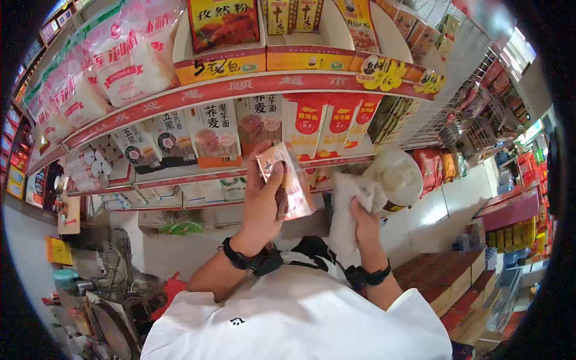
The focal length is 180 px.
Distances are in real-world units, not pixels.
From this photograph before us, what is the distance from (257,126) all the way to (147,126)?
34.1cm

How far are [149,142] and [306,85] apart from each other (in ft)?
1.614

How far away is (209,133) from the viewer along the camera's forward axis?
474mm

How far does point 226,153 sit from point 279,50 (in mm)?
374

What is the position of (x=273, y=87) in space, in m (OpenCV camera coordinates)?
(-0.013, -0.134, 0.260)

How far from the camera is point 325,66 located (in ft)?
0.750

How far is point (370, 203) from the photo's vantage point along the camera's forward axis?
30.8 centimetres

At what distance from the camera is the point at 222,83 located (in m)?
0.232

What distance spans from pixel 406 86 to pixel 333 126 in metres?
0.226

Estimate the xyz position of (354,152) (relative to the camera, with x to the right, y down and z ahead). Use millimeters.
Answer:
(254, -76, 606)

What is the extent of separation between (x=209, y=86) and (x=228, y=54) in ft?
0.205

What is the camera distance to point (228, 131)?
1.560 feet

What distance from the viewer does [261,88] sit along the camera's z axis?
0.257 meters

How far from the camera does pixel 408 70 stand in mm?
226

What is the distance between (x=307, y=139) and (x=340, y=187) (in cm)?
20.7

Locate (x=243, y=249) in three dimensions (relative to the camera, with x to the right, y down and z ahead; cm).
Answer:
(-6.5, 12.5, 28.8)

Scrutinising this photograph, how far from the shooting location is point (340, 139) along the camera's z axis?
0.509m

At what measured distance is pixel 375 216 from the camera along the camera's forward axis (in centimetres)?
30.8
